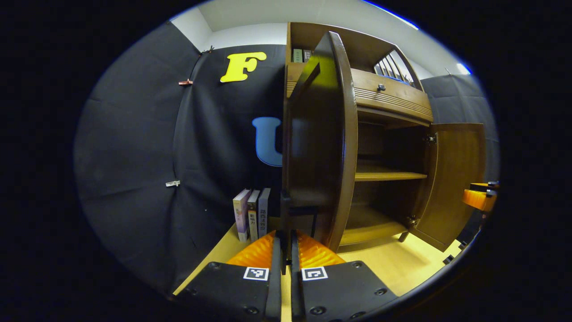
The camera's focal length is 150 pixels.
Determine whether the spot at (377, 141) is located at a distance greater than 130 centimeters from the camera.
nope
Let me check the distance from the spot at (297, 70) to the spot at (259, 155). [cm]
around 55.7 centimeters
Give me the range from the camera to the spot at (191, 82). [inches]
around 25.5 inches
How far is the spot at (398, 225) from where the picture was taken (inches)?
around 17.5 inches
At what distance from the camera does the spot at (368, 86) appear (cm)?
around 32.4 centimeters
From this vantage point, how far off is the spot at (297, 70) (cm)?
around 33.3 centimeters
